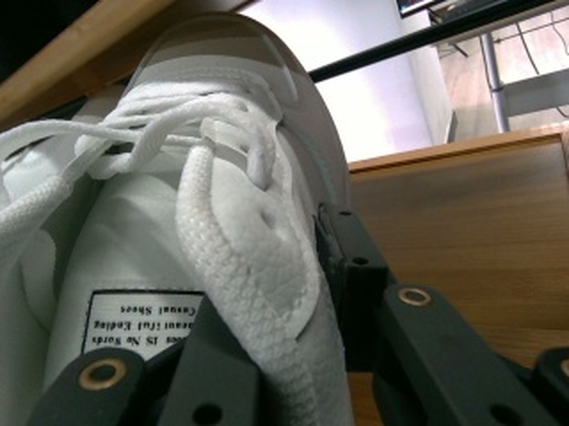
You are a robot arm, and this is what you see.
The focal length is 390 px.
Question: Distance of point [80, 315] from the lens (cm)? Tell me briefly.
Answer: Point [80, 315] appears at a camera distance of 8.5 cm.

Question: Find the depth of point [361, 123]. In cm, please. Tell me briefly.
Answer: Along the camera's viewing axis, point [361, 123] is 187.6 cm out.

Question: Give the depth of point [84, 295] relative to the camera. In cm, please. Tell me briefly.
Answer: Point [84, 295] is at a depth of 8.7 cm.

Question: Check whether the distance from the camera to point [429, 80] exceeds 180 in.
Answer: nope

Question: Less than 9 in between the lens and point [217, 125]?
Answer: yep

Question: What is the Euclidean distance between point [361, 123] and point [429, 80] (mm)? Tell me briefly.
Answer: Point [429, 80] lies at a distance from point [361, 123] of about 397 mm.

